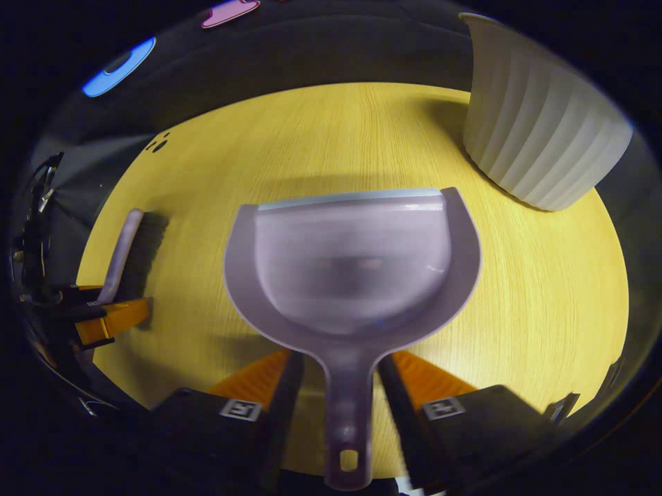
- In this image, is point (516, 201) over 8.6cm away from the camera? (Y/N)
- Y
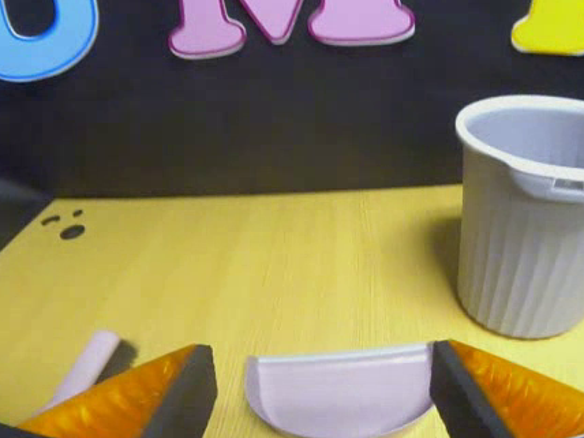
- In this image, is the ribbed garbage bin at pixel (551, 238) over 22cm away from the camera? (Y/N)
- Y
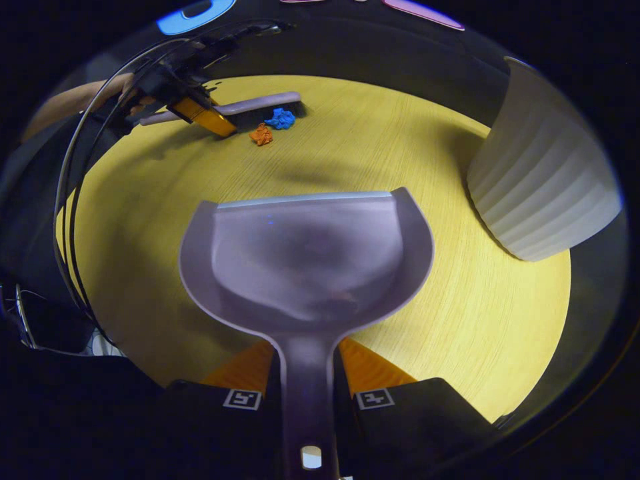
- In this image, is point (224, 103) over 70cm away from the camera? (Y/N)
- N
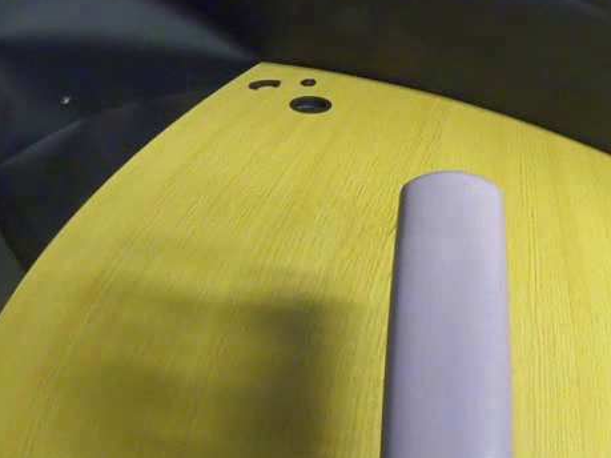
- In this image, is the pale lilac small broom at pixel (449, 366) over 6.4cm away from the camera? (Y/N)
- Y
